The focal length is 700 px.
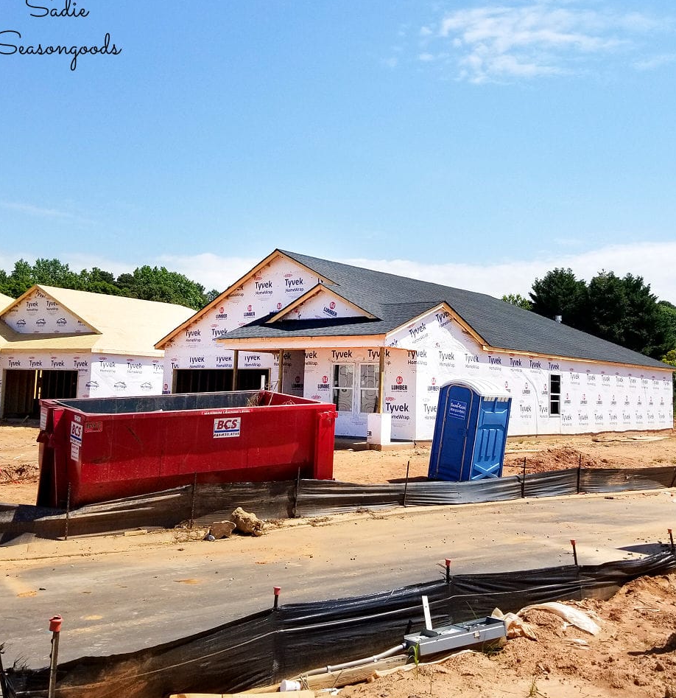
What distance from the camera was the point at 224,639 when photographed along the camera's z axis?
16.9 ft

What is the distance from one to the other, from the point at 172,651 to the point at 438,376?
18.8m

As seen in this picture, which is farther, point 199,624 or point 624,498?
point 624,498

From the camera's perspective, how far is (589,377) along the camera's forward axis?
32193 mm

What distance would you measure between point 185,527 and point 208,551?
117cm

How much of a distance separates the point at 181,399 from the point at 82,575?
6.43 metres

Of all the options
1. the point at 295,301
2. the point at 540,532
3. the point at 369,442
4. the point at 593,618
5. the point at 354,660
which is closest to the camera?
the point at 354,660

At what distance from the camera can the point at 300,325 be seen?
24708 mm

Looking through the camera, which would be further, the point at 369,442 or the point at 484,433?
the point at 369,442

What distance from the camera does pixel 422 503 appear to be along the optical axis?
1355 cm

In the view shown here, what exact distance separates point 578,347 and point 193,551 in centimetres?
2774

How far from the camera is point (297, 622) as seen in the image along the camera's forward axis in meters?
5.53

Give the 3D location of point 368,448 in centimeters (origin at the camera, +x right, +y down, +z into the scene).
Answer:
(92, 298, 2102)

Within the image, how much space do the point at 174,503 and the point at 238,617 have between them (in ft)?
13.5

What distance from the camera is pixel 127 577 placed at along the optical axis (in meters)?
8.23

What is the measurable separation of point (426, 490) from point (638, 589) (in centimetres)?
561

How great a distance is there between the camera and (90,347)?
30.6 metres

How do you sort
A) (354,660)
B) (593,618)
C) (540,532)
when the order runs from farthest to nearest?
(540,532)
(593,618)
(354,660)

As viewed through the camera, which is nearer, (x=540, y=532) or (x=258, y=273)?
(x=540, y=532)

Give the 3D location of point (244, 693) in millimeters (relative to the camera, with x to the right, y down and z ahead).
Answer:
(-686, 2531, 5161)

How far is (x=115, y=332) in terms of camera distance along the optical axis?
33.7 meters

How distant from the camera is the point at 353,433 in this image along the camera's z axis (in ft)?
75.5

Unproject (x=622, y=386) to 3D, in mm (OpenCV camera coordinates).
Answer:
(14275, 1886, 35211)
